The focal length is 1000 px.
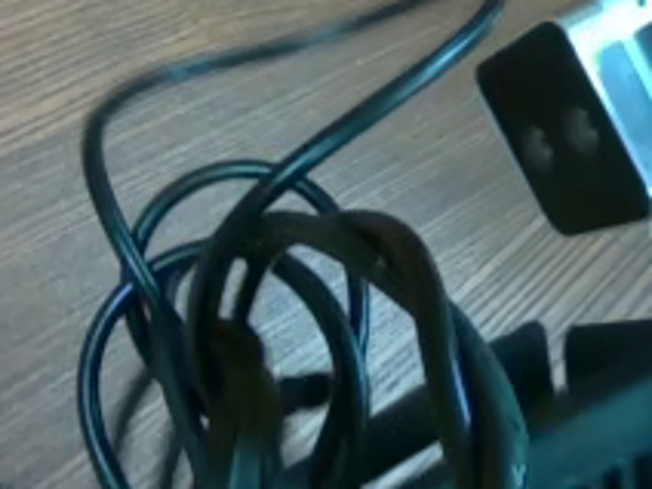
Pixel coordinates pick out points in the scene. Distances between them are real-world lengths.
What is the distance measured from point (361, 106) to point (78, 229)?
115 millimetres

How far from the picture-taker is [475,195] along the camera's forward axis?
397 mm

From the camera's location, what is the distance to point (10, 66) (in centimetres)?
31.9

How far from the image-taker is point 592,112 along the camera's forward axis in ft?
0.583

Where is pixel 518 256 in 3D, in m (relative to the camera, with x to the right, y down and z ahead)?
(0.078, 0.005, 0.397)

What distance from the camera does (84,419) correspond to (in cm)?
28.8

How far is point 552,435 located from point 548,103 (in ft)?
0.253

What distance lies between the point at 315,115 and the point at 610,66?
0.206 metres

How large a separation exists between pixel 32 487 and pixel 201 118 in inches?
5.09

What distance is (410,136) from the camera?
15.38 inches

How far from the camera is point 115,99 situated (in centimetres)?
33.2

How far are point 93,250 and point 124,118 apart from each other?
0.154 ft

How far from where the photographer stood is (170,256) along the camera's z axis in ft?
1.036

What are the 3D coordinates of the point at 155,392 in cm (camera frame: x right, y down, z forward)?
(-4.7, 4.2, 30.4)

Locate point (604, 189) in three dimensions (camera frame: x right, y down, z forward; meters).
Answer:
(0.053, -0.010, 0.184)

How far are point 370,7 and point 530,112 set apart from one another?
22.4cm

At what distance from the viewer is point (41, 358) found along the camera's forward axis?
0.956ft

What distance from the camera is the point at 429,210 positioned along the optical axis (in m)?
0.381
